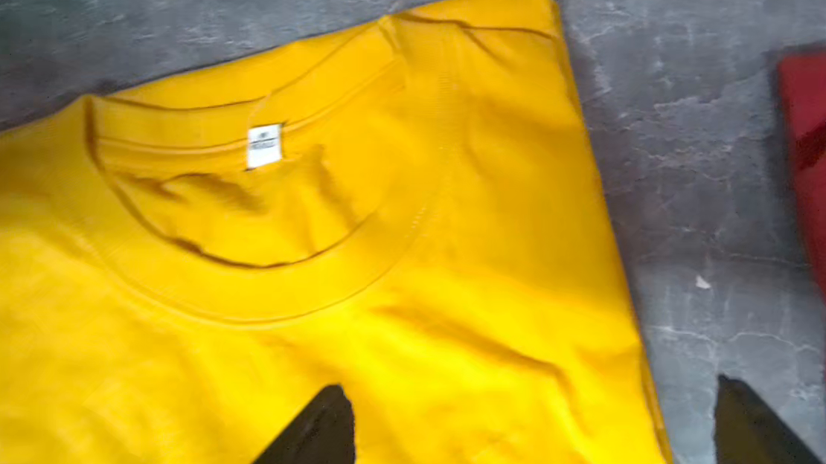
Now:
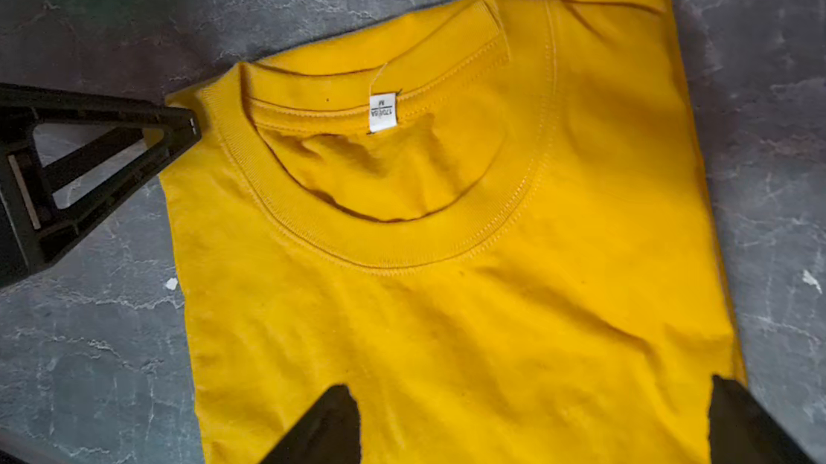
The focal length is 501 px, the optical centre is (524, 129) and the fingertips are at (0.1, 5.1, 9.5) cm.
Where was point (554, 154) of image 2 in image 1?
[455, 177]
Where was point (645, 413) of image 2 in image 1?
[560, 443]
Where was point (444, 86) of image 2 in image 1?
[336, 114]
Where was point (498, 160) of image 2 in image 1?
[396, 188]
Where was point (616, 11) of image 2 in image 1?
[512, 35]
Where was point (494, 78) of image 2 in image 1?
[391, 103]
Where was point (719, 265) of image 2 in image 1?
[623, 278]
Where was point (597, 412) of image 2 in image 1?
[509, 451]
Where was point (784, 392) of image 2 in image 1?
[689, 400]
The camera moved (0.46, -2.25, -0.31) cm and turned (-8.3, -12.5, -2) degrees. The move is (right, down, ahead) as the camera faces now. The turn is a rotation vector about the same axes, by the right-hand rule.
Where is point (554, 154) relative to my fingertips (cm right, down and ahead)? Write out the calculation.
Match in image 1: (455, 177)
Lens distortion: small
Without the rotation = (455, 177) rotated by (8.3, 12.5, 2) degrees = (565, 103)
Disparity in y = 103 - 154 = -51 px
Pixels from centre = 103 - 129 = -26 px
Depth = (focal length * move down - pixels from centre * move ahead) / disparity = (501 * (-2.25) - (-26) * (-0.31)) / (-51) = (-1127.25 - 8.06) / (-51) = -1135.31 / (-51) = 22.3 cm
Right of the camera = (x - centre x) * depth / focal length = (554 - 524) * 22.3 / 501 = 1.3 cm
Down from the camera = (y - centre y) * depth / focal length = (154 - 129) * 22.3 / 501 = 1.1 cm
From the fingertips = (right, down, depth) - fingertips = (1.3, 1.1, 22.3) - (0.1, 5.1, 9.5) = (1.2, -4.0, 12.8) cm
Between the fingers? no
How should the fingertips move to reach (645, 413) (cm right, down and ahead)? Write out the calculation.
Match in image 1: (560, 443)
Lens distortion: small
Without the rotation = (560, 443) rotated by (8.3, 12.5, 2) degrees = (657, 362)
Disparity in y = 362 - 413 = -51 px
Pixels from centre = 362 - 129 = 233 px
Depth = (focal length * move down - pixels from centre * move ahead) / disparity = (501 * (-2.25) - 233 * (-0.31)) / (-51) = (-1127.25 - (-72.23)) / (-51) = -1055.02 / (-51) = 20.7 cm
Right of the camera ≈ 5.0 cm
Down from the camera ≈ 10.9 cm
From the fingertips = (right, down, depth) - fingertips = (5.0, 10.9, 20.7) - (0.1, 5.1, 9.5) = (4.9, 5.8, 11.2) cm
Between the fingers? no
